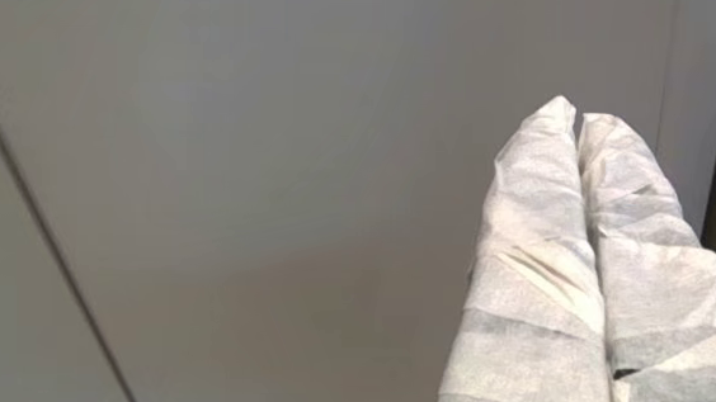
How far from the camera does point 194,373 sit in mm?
685

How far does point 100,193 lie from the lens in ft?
1.83

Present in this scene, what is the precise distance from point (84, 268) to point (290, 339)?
17.5cm

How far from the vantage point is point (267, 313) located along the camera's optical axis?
2.194 feet

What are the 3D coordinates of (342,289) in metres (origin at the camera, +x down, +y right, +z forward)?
(0.070, -0.012, 0.676)

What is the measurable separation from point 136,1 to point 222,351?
29.8 centimetres

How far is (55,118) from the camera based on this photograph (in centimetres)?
52.1

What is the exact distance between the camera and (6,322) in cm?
60.1

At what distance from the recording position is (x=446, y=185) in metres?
0.64

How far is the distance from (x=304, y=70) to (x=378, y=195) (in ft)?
0.41

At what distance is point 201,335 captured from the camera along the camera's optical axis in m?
0.66

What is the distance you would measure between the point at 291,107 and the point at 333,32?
2.31 inches

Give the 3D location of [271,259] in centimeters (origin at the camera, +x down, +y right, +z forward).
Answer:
(4.3, -6.3, 63.5)

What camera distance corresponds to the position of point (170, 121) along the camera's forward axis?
21.35 inches

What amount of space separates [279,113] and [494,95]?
0.15 meters

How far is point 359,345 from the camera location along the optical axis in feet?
2.38

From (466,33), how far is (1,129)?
0.29 meters

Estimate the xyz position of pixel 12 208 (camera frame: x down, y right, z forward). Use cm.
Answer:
(0.4, -20.9, 55.0)
